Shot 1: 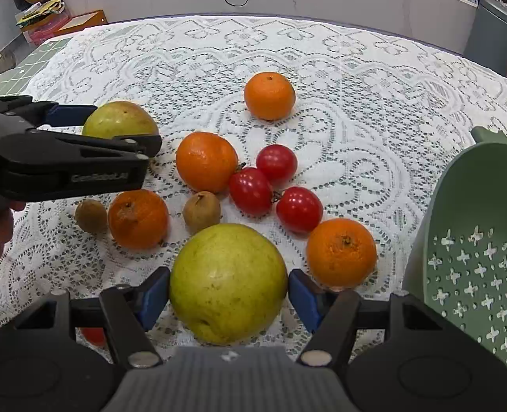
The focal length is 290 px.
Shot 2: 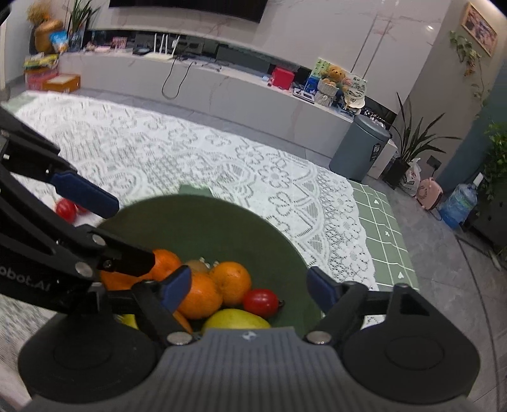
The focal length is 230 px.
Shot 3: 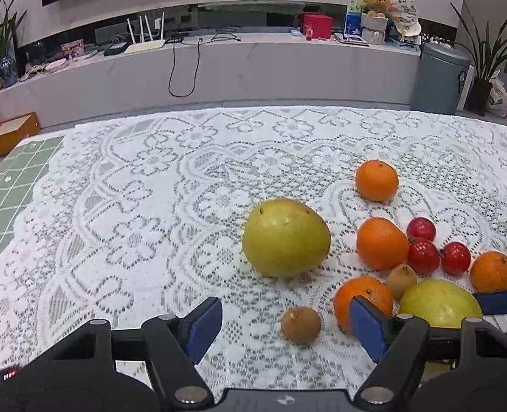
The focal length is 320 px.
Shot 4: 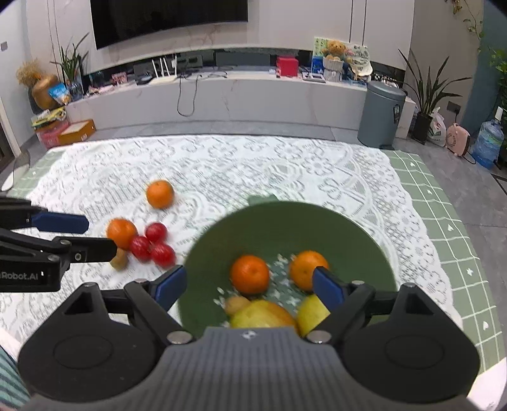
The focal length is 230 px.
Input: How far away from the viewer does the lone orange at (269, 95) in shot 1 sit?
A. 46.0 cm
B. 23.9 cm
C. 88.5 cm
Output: B. 23.9 cm
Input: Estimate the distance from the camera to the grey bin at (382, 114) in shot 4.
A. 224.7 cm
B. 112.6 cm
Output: B. 112.6 cm
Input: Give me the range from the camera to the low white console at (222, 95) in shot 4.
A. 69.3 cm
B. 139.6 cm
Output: B. 139.6 cm
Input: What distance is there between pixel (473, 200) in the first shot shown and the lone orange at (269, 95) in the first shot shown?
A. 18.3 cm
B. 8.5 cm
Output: A. 18.3 cm
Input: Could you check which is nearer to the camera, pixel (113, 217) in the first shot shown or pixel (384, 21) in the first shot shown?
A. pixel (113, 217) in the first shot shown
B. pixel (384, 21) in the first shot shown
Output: A. pixel (113, 217) in the first shot shown
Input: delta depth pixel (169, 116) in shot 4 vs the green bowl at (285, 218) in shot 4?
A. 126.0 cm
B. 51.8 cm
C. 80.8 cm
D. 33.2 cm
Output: A. 126.0 cm
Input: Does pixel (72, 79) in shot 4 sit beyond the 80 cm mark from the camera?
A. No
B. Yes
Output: B. Yes
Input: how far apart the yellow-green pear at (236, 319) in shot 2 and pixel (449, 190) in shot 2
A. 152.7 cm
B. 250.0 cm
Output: B. 250.0 cm
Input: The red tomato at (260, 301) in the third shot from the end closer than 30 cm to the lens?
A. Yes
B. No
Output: A. Yes
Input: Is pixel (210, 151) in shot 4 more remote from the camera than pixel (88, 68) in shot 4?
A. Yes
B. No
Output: B. No
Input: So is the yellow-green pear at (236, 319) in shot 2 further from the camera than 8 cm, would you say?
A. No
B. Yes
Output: B. Yes
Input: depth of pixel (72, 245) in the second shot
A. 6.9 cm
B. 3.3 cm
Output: A. 6.9 cm
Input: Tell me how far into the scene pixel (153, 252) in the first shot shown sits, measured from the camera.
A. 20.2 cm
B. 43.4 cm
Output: A. 20.2 cm
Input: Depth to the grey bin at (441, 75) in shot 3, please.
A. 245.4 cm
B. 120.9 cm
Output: B. 120.9 cm
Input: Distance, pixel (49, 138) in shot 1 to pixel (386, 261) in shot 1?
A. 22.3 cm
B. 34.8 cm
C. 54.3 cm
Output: A. 22.3 cm
